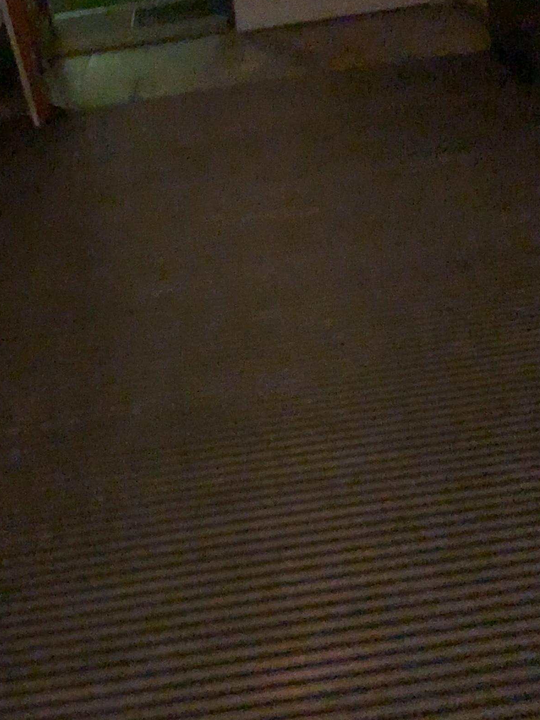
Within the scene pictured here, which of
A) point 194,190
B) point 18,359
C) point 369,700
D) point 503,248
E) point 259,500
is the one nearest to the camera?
point 369,700

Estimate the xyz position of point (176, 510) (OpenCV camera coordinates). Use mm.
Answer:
(-229, 370, 1805)

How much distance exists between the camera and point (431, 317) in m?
2.34

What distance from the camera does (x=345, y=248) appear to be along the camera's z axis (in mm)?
2753

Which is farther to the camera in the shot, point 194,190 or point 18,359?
point 194,190

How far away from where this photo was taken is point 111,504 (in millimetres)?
1843

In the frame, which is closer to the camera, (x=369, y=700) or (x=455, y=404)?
(x=369, y=700)

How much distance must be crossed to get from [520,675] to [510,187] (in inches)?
84.4

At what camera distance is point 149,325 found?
2.48 meters

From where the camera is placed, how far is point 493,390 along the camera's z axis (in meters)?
2.03

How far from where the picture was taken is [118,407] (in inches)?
84.4

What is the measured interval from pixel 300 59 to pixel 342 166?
1.78 meters

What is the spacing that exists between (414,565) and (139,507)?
68cm

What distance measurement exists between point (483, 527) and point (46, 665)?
38.7 inches

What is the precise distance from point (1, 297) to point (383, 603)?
1.89m

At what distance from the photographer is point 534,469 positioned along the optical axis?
1.78 m

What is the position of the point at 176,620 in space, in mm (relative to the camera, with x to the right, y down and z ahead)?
(-197, 552, 1554)

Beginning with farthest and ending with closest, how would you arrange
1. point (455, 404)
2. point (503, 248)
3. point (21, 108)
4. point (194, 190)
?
point (21, 108)
point (194, 190)
point (503, 248)
point (455, 404)

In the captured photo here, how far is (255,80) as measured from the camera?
4578 mm

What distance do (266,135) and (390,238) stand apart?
4.36 ft

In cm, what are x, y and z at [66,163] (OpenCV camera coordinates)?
(-106, -102, 384)

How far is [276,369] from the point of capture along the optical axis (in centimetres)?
221

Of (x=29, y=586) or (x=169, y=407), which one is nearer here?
(x=29, y=586)
